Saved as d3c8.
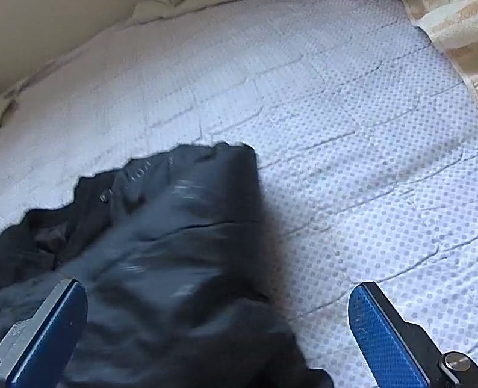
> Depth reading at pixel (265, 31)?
50.9 centimetres
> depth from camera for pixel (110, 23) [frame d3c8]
79.1 centimetres
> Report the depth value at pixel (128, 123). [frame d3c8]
49.8 centimetres
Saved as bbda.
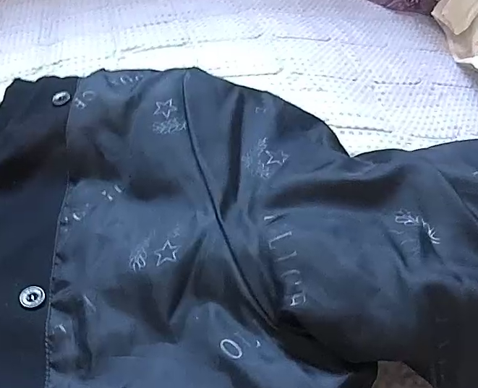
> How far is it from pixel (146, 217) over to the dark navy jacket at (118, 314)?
6.1 centimetres
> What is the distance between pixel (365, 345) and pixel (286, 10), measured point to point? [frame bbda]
42.5 centimetres
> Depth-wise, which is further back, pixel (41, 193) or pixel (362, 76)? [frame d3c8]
pixel (41, 193)
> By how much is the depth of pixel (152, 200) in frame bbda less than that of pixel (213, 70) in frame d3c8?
23.9 centimetres
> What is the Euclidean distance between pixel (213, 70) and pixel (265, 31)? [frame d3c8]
10.4 centimetres
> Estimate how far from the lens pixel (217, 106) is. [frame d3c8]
43.4 centimetres
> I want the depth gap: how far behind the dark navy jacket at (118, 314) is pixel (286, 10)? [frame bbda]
29.7 centimetres
